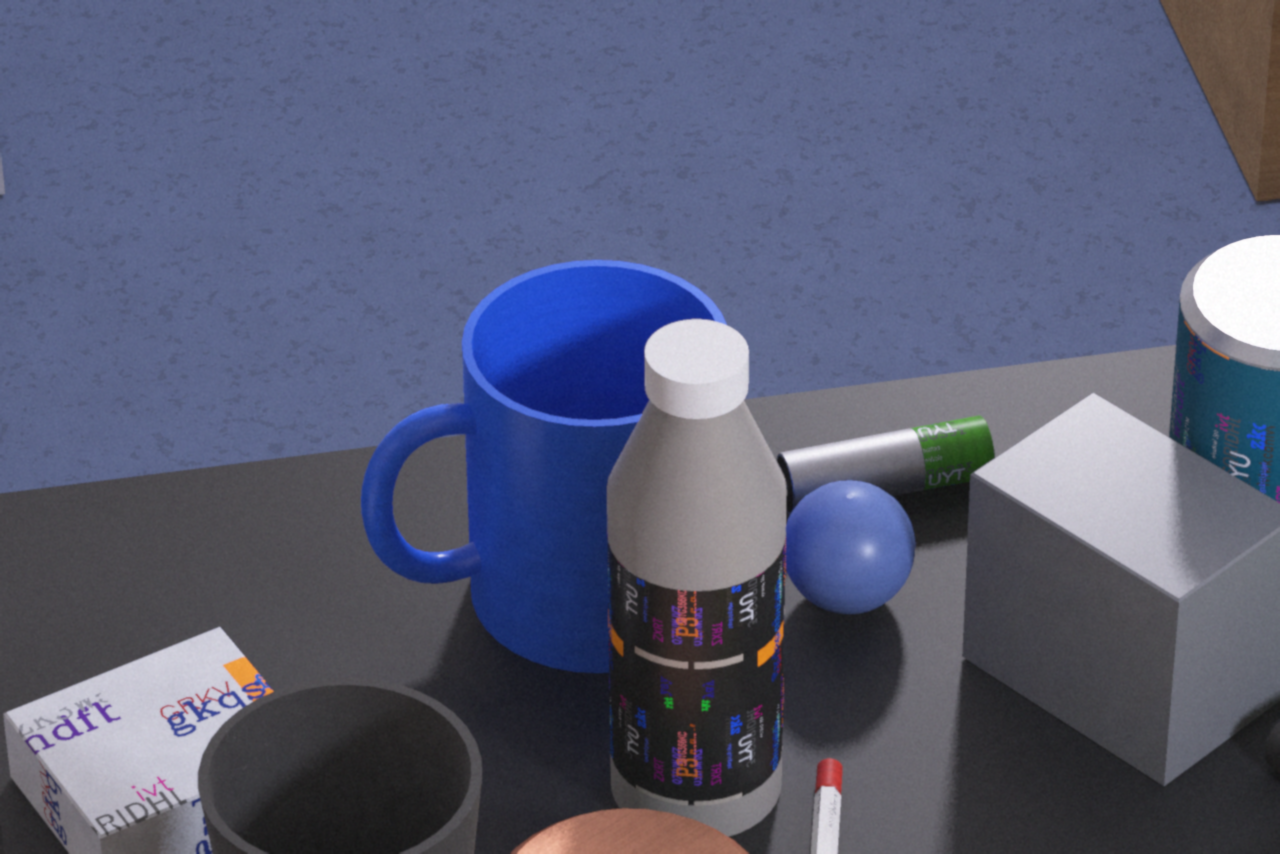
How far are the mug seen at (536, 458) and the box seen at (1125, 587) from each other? About 0.19 m.
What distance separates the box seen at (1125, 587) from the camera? About 1.54 m.
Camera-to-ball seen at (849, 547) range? About 1.61 m.
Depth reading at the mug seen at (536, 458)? About 1.56 m.
